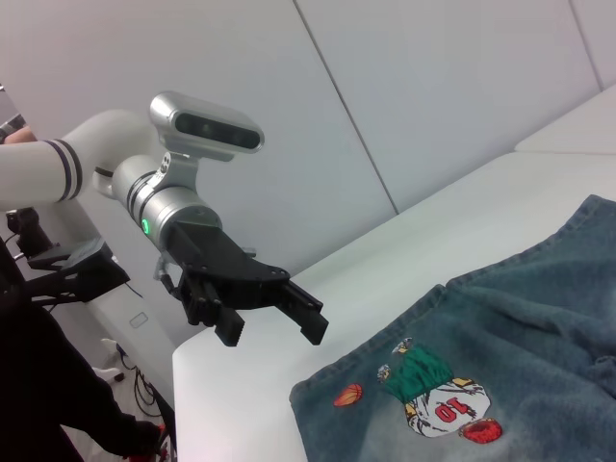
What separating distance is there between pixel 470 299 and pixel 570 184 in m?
0.243

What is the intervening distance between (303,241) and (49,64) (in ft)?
1.344

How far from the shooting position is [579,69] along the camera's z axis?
0.919 m

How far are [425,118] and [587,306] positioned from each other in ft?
1.591

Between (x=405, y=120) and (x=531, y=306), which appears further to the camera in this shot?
(x=405, y=120)

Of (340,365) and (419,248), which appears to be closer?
(340,365)

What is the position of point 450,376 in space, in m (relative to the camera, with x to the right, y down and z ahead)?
(0.106, 0.112, 0.453)

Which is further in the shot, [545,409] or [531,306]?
[531,306]

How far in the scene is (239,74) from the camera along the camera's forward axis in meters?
0.799

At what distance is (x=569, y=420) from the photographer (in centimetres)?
34.5

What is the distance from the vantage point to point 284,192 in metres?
0.851

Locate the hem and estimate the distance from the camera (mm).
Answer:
(319, 379), 543 mm

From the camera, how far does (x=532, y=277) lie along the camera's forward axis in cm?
52.5

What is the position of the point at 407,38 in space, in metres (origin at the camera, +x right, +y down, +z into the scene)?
(0.135, -0.280, 0.842)

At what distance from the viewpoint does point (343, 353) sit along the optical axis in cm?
57.2

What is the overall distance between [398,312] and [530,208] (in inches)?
8.18

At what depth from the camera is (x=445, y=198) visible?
33.48 inches

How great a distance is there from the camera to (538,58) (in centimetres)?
89.7
